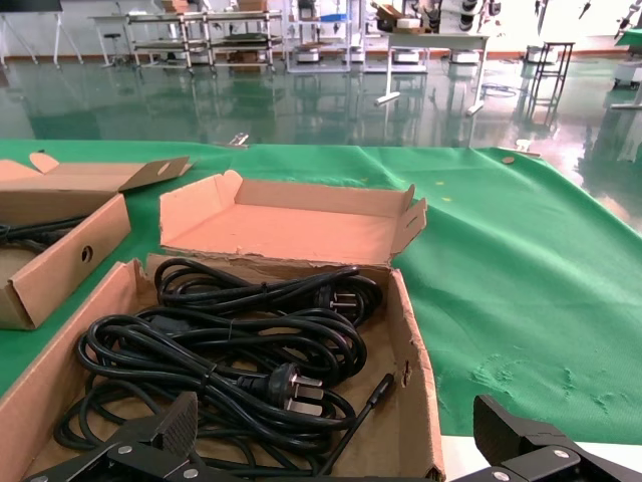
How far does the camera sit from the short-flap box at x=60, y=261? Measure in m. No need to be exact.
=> 0.37 meters.
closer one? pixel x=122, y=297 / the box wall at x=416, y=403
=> The box wall at x=416, y=403.
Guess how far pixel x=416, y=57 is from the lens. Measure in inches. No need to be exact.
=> 158 inches.
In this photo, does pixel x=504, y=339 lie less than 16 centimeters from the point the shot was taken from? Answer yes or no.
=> No.
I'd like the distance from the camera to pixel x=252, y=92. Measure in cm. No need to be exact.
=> 375 centimeters.
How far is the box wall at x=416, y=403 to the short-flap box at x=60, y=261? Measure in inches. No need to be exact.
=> 13 inches.
